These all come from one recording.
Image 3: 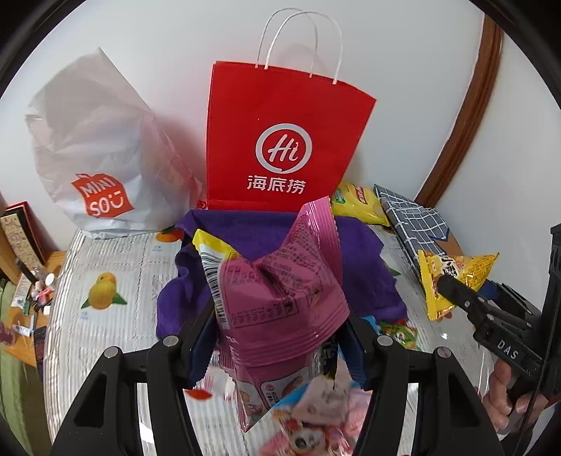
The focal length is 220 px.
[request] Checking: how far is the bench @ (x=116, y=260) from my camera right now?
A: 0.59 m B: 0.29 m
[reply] B
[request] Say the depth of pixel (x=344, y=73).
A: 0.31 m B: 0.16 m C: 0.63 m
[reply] A
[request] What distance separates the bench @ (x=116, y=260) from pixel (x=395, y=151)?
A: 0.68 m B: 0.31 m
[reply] A
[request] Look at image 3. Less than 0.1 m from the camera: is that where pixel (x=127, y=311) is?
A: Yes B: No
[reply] B
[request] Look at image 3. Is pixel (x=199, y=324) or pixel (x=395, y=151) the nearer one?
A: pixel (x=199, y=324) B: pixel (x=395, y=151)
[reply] A
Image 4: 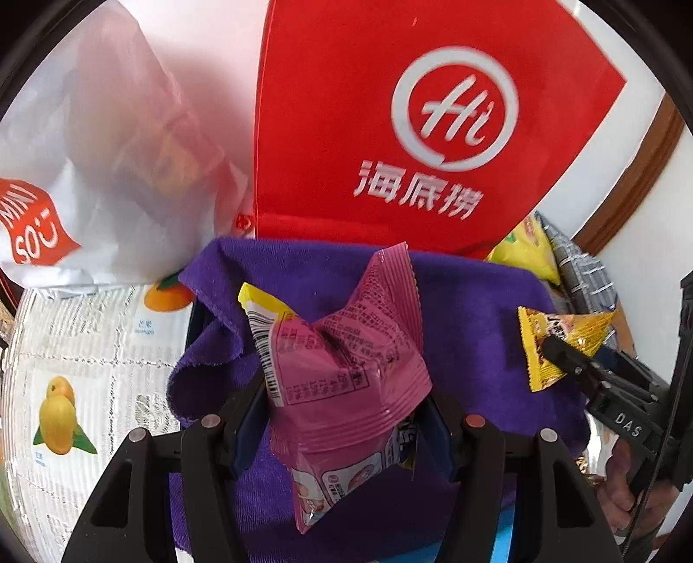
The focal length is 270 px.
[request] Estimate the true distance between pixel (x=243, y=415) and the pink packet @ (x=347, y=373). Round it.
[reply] 0.04 m
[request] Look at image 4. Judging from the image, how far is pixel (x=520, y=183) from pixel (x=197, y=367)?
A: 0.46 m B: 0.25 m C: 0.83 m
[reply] B
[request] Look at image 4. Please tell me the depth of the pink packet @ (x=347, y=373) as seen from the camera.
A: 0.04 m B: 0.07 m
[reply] B
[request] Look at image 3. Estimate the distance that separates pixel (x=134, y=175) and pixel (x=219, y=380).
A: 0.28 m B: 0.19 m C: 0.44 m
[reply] A
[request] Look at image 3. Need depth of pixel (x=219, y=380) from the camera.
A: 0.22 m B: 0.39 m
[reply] A
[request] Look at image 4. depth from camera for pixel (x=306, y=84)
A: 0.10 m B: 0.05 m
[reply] A
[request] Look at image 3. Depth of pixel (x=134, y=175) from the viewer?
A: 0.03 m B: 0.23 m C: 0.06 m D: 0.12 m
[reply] B
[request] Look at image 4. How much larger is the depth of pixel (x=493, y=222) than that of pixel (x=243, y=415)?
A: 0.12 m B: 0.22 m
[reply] A
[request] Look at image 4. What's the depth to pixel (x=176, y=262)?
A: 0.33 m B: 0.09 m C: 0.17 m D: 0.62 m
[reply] C
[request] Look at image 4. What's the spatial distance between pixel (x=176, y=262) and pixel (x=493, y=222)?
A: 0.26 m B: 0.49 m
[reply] A
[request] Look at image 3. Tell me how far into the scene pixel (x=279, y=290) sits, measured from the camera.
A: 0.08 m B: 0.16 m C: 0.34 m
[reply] A
